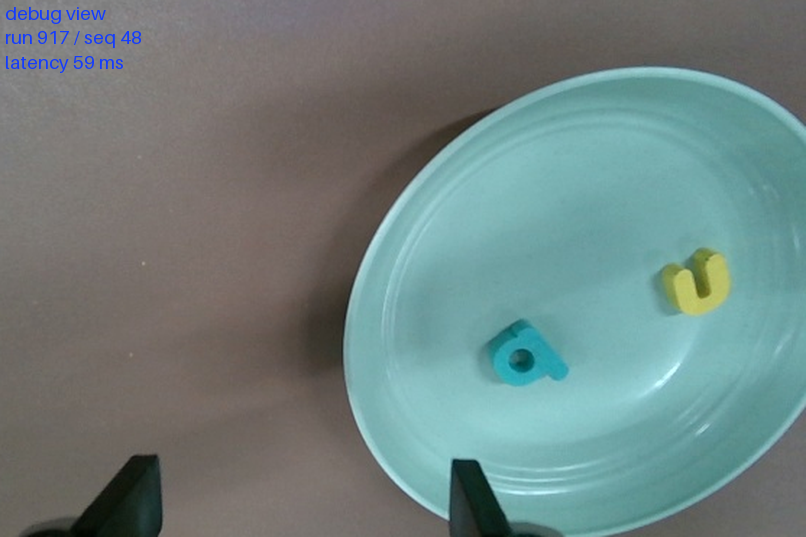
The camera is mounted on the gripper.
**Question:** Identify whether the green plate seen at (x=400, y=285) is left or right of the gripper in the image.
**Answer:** In the photo, the green plate seen at (x=400, y=285) is found to the right of the gripper.

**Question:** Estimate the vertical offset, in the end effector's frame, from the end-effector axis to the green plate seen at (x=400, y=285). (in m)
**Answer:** The up/down offset of the green plate seen at (x=400, y=285) from the tool axis, in the gripper's own frame, is 0.048 meters up.

